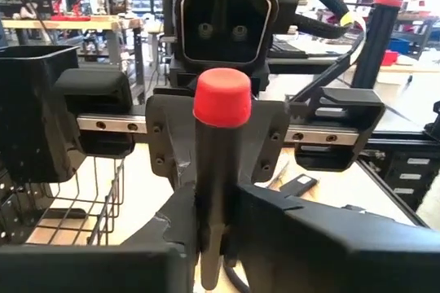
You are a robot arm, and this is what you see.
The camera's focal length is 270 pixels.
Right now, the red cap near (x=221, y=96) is 5.2 centimeters from the gripper tips.
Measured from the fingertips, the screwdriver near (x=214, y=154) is 3.6 centimeters away.
